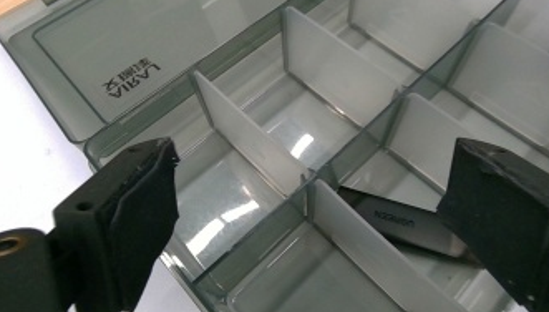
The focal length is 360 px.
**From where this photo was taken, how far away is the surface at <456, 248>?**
13.0 centimetres

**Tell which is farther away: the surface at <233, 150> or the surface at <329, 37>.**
the surface at <233, 150>

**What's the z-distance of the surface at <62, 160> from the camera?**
17.5 centimetres

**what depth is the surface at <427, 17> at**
15.8 centimetres

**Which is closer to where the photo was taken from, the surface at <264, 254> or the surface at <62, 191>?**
the surface at <264, 254>

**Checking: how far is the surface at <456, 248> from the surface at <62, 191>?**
16.9 centimetres

